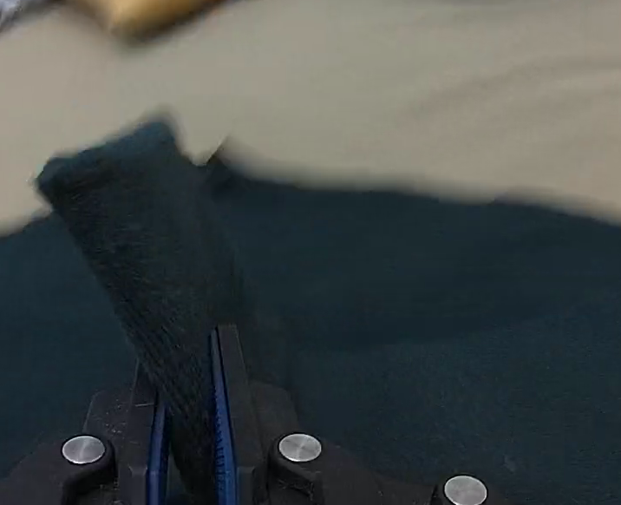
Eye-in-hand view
Measure how much further back pixel (428, 167) is relative to pixel (105, 344). In m, please.

0.046

Pixel (594, 115) vs pixel (402, 468): is the first one nearer the camera?

no

Which is at less depth: pixel (282, 240) or pixel (242, 75)?

pixel (282, 240)

